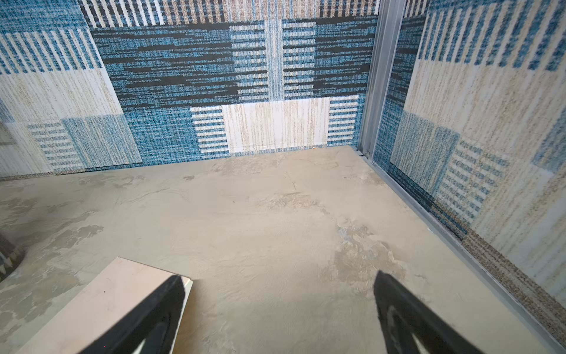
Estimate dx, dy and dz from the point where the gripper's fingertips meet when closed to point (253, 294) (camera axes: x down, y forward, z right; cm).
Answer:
(6.9, 11.8, -2.7)

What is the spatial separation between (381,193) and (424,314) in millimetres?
299

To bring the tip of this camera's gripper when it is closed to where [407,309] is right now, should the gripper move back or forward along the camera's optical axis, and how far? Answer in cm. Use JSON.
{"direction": "back", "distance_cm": 2.2}

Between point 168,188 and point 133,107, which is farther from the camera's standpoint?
point 133,107

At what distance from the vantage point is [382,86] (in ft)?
1.455

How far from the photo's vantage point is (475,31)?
25.8cm

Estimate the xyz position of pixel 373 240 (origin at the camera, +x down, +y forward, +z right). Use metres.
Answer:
(0.081, 0.262, 0.122)

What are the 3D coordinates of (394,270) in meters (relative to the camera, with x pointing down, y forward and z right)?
(0.103, 0.227, 0.130)

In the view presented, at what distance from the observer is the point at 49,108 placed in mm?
412

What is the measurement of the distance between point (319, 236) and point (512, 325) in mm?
189

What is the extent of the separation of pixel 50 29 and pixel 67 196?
28.1 cm

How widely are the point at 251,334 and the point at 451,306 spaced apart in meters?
0.196

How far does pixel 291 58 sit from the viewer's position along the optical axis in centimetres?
42.6

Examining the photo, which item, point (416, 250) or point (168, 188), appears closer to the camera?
point (416, 250)

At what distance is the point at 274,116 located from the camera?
0.479 m

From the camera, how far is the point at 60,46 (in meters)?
0.369

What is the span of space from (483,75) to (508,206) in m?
0.156

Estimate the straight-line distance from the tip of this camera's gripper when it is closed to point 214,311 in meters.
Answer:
0.147

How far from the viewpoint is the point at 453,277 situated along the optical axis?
0.717ft

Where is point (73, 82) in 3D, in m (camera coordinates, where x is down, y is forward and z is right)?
(-0.172, 0.398, -0.413)

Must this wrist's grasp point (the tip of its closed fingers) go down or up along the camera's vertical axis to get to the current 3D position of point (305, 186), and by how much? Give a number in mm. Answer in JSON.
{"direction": "up", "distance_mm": 29}

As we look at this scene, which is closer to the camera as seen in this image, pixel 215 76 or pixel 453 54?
pixel 453 54

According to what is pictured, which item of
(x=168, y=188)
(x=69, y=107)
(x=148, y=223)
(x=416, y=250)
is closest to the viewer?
(x=416, y=250)

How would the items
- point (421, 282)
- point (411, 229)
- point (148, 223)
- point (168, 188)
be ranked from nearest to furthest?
1. point (421, 282)
2. point (411, 229)
3. point (148, 223)
4. point (168, 188)

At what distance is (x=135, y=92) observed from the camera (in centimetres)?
42.0

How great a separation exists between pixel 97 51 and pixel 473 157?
2.153 ft

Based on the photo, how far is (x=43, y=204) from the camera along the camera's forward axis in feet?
1.160
